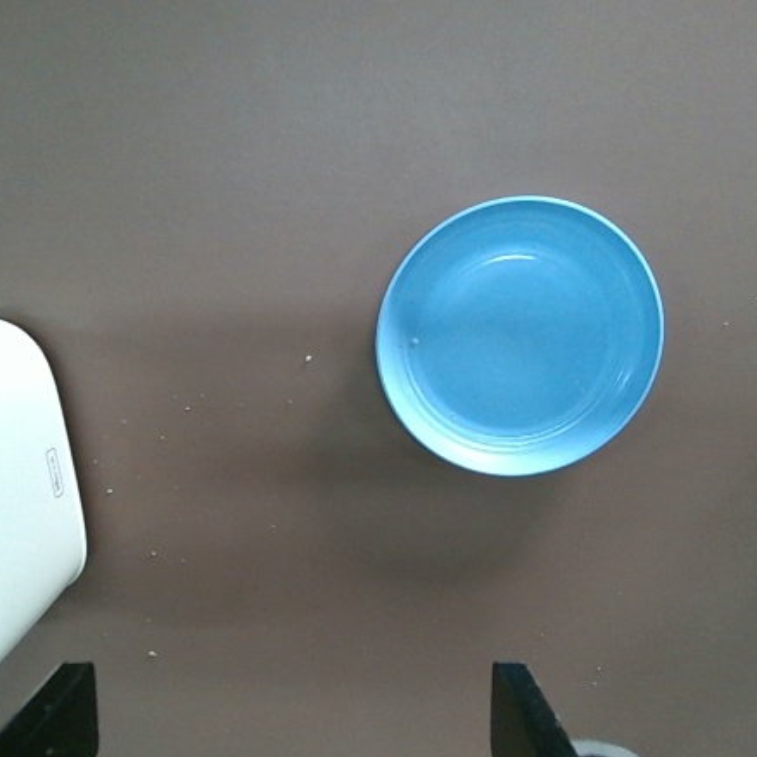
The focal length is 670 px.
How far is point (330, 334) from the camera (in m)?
0.499
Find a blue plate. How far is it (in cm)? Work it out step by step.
Location: (519, 336)
Edges: (377, 336), (662, 336)
Apparent span = 662 − 377 = 285 px
Physical span ≈ 19.7 cm
Distance from the camera = focal length × physical span ÷ apparent span = 670 × 19.7 ÷ 285 = 46.3 cm
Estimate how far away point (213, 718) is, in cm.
61.4
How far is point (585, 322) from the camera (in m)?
0.476
